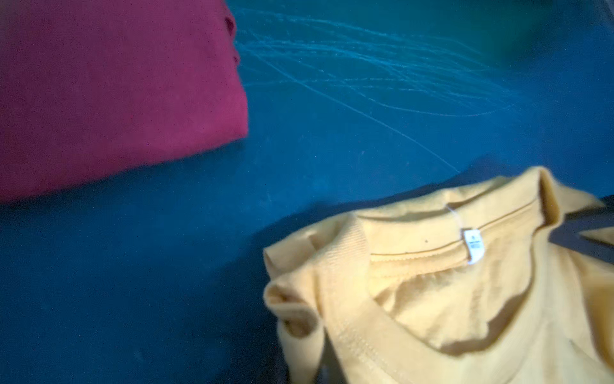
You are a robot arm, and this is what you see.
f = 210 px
the yellow cloth near (465, 283) observed depth ... 0.13 metres.
estimated depth of the point at (369, 334) ... 0.10 metres.
distance from camera to the dark red t-shirt near (116, 93) ... 0.07 metres.
proximity winner the point at (226, 232) vs the point at (509, 29) ... The point at (226, 232).
sensor-to-point at (295, 113) distance ... 0.11 metres.
the point at (90, 335) observed depth ... 0.07 metres.
depth of the point at (79, 326) ... 0.07 metres.
